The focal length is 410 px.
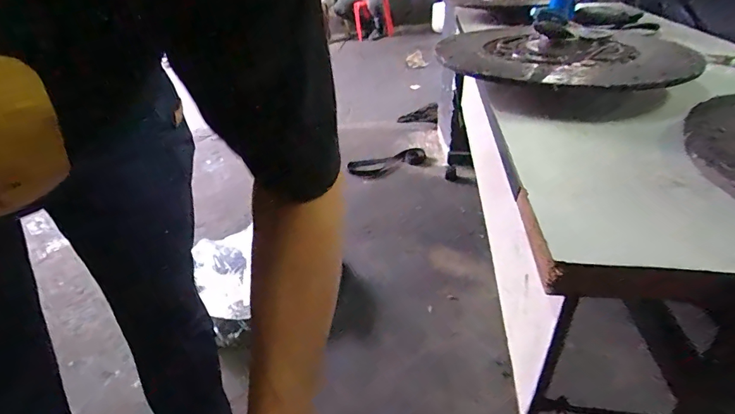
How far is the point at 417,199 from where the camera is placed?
1.950 meters

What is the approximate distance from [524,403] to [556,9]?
94.1 centimetres

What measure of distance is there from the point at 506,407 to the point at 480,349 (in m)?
0.173

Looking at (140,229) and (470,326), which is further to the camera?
(470,326)

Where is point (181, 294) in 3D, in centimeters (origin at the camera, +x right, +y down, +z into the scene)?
(-27.9, 13.1, 61.5)

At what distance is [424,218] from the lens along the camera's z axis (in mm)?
1864

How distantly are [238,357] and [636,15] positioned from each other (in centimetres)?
168.7

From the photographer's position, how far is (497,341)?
1.137 m

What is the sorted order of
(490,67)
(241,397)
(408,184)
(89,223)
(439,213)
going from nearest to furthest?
(89,223), (490,67), (241,397), (439,213), (408,184)

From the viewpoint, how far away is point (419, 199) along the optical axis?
1.939m

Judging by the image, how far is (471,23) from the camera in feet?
4.620

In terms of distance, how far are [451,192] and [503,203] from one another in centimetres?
83.3

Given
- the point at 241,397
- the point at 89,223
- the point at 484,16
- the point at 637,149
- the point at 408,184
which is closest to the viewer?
the point at 637,149

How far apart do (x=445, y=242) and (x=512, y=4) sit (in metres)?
0.908

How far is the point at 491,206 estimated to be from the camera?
1.048 meters

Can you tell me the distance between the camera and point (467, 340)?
1.187 metres

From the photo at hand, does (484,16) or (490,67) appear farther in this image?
(484,16)

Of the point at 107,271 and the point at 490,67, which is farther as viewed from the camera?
the point at 490,67

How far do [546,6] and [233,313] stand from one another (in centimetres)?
119.0

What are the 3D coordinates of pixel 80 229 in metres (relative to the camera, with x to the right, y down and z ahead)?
(-0.391, 0.031, 0.559)

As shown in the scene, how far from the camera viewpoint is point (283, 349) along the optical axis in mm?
310

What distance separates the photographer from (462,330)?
3.984 ft

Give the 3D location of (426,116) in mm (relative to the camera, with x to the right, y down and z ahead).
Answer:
(394, -601, 2744)
